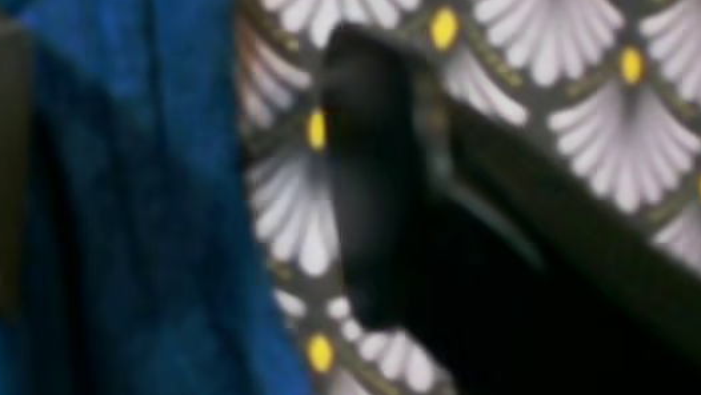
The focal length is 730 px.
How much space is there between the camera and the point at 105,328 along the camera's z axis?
0.115m

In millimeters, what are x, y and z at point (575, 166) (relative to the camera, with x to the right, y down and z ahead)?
(38, -6, 143)

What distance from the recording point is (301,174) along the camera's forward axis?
0.418 feet

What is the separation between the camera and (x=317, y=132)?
127 millimetres

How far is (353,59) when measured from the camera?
9.6 centimetres

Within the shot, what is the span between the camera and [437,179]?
81 mm

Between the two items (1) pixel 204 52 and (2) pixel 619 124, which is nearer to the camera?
(1) pixel 204 52

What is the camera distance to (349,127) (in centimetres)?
9.8

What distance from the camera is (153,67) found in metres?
0.110

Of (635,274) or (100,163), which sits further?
(100,163)

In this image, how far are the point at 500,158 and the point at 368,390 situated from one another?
0.224 feet

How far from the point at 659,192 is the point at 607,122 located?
0.017 metres

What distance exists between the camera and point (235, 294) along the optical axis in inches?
4.81

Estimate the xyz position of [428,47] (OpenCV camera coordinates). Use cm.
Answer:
(1.3, -2.6, 12.9)

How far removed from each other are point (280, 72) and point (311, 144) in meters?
0.014

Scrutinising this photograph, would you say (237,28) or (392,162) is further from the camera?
(237,28)

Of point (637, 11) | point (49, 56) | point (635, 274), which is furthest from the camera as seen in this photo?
point (637, 11)

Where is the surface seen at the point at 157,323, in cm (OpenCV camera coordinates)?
(-3.1, 2.0, 11.6)

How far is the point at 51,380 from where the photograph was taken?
11.4 cm

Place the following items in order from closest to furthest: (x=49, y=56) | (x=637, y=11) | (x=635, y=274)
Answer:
(x=635, y=274) → (x=49, y=56) → (x=637, y=11)

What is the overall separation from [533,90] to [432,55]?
0.78 inches

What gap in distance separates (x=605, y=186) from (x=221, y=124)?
2.82 inches
